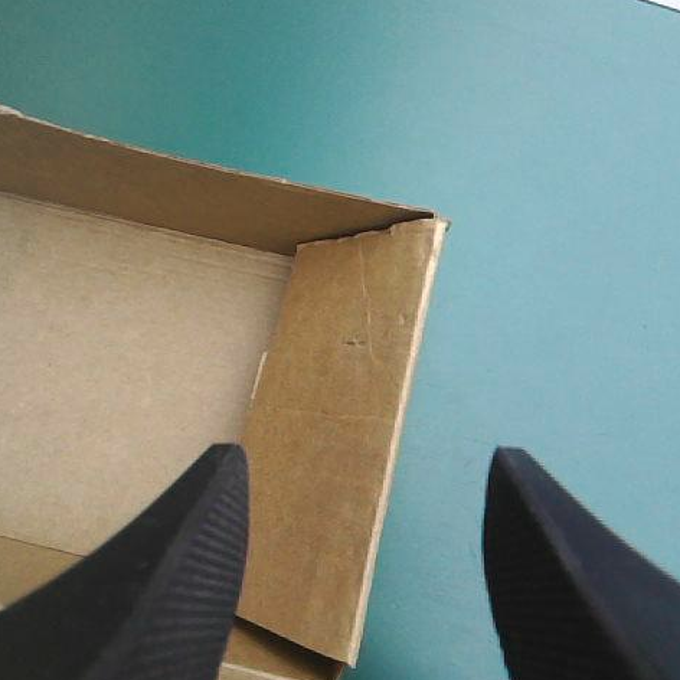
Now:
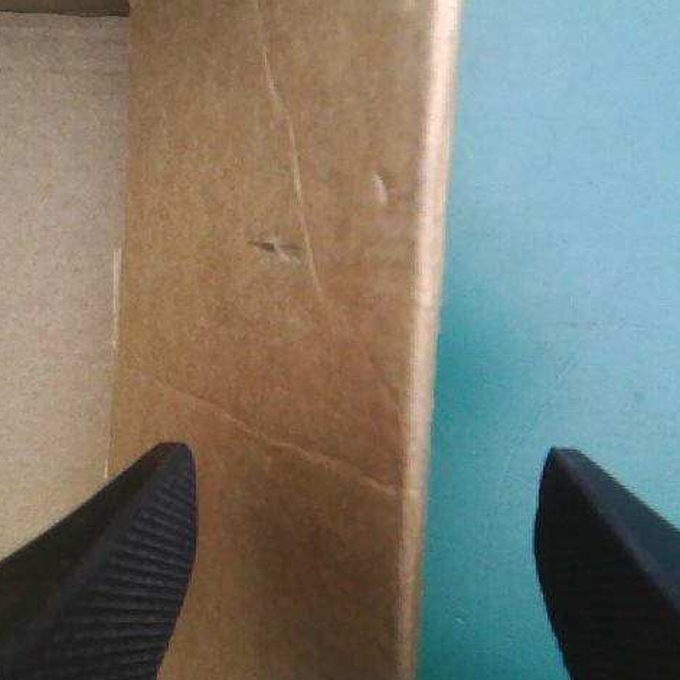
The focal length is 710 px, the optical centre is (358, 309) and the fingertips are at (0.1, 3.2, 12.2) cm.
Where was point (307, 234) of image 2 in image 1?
[370, 337]
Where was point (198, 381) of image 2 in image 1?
[304, 402]
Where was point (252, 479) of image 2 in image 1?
[328, 435]
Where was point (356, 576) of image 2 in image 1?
[372, 455]
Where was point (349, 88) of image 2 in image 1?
[395, 287]
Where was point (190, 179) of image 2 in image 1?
[316, 319]
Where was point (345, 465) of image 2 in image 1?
[372, 417]
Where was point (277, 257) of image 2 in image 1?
[355, 346]
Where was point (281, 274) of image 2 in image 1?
[356, 352]
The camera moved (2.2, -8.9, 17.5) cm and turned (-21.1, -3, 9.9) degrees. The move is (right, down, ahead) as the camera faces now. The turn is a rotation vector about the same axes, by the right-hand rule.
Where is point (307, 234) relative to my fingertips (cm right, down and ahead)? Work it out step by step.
Same point in image 1: (370, 337)
Lens distortion: small
With the camera's turn undone = (370, 337) rotated by (21.1, 3, -9.9) degrees = (390, 62)
Shift in y = 62 - 234 = -172 px
Pixels from centre = 62 - 309 = -247 px
Depth = (focal length · move down - pixels from centre · move ahead) / shift = (710 · (-8.9) - (-247) · 17.5) / (-172) = (-6319 - (-4322.5)) / (-172) = -1996.5 / (-172) = 11.6 cm
Right of the camera = (x - centre x) · depth / focal length = (307 - 358) · 11.6 / 710 = -0.8 cm
Down from the camera = (y - centre y) · depth / focal length = (234 - 309) · 11.6 / 710 = -1.2 cm
From the fingertips = (right, down, depth) - fingertips = (-0.8, -1.2, 11.6) - (0.1, 3.2, 12.2) = (-0.9, -4.4, -0.6) cm
Is that point where the fingertips would close? no
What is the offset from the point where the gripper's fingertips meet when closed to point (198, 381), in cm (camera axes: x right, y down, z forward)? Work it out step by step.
Same point in image 1: (304, 402)
Lens distortion: small
With the camera's turn undone = (304, 402) rotated by (21.1, 3, -9.9) degrees = (335, 143)
Shift in y = 143 - 381 = -238 px
Pixels from centre = 143 - 309 = -166 px
Depth = (focal length · move down - pixels from centre · move ahead) / shift = (710 · (-8.9) - (-166) · 17.5) / (-238) = (-6319 - (-2905)) / (-238) = -3414 / (-238) = 14.3 cm
Right of the camera = (x - centre x) · depth / focal length = (198 - 358) · 14.3 / 710 = -3.2 cm
Down from the camera = (y - centre y) · depth / focal length = (381 - 309) · 14.3 / 710 = 1.5 cm
From the fingertips = (right, down, depth) - fingertips = (-3.2, 1.5, 14.3) - (0.1, 3.2, 12.2) = (-3.3, -1.7, 2.1) cm
Is that point where the fingertips would close? no
